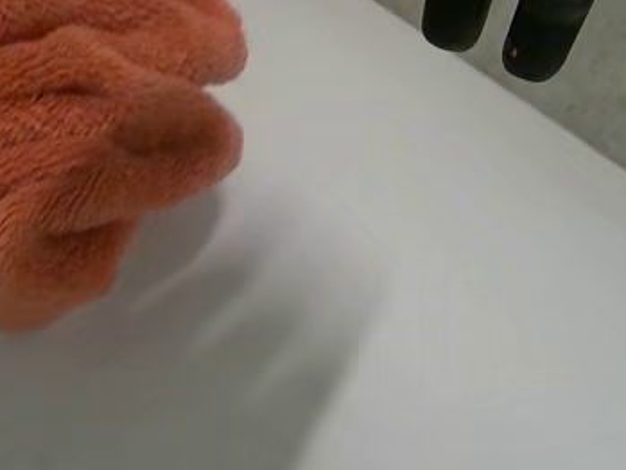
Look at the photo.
Which one is more in the foreground, pixel <533, 323> or pixel <69, 458>?
(A) pixel <533, 323> (B) pixel <69, 458>
Answer: (B) pixel <69, 458>
Please tell me whether pixel <314, 151> or pixel <461, 456> is farther from the camera.
(A) pixel <461, 456> (B) pixel <314, 151>
Answer: (B) pixel <314, 151>
How far away from the viewer does pixel <295, 203> sit?
(A) 46.3 cm (B) 67.1 cm (C) 97.3 cm (D) 31.9 cm
Answer: (D) 31.9 cm
